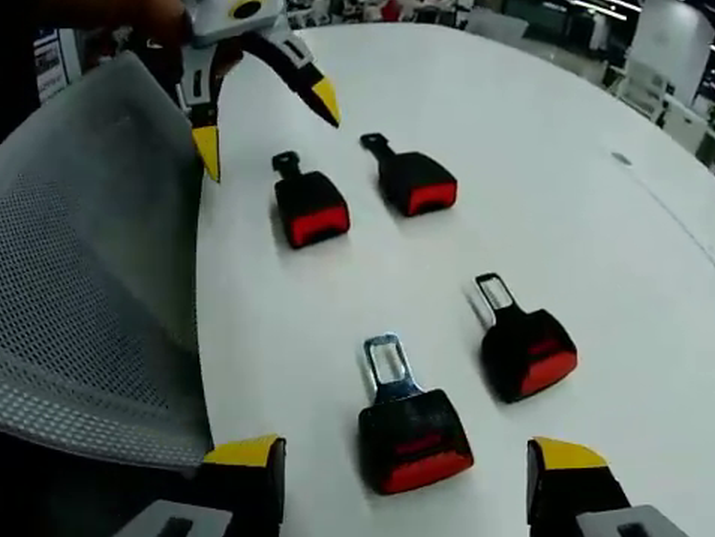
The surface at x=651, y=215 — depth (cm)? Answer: 29.1
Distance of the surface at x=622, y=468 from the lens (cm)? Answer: 12.4
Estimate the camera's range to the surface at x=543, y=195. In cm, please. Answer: 29.8
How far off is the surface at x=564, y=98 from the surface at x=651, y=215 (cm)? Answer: 44.5
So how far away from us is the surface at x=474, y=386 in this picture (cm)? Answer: 17.7
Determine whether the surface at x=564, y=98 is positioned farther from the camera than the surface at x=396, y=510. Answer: yep
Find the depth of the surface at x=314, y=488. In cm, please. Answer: 14.3
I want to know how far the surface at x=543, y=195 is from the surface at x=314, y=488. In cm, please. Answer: 34.1
